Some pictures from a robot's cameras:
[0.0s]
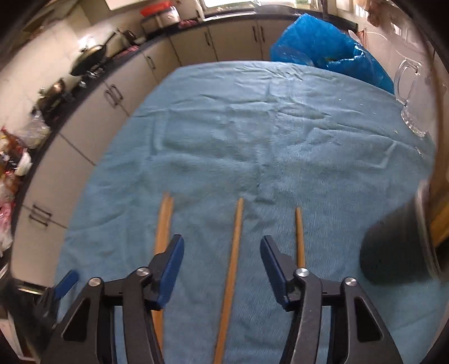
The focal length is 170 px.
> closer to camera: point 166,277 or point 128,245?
point 166,277
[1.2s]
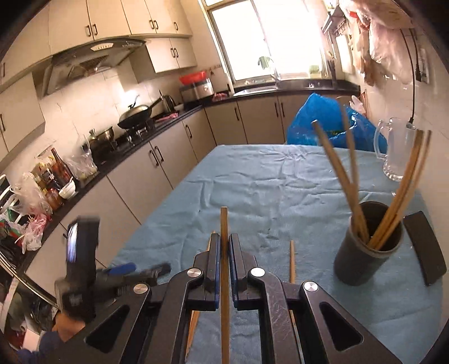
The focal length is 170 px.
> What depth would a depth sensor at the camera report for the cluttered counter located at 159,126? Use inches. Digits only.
47.9
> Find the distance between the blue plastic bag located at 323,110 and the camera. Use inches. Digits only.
23.6
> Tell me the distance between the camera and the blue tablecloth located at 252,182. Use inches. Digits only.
16.9
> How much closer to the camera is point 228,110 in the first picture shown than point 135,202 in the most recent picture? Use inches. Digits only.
30.5
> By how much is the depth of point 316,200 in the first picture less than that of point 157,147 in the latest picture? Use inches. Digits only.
39.0
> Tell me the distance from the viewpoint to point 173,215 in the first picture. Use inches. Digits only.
7.5
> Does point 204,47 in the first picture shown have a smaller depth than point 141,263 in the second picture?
no
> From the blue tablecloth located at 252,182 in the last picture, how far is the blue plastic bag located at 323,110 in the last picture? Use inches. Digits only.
20.9
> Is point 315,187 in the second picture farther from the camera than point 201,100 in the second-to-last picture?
yes
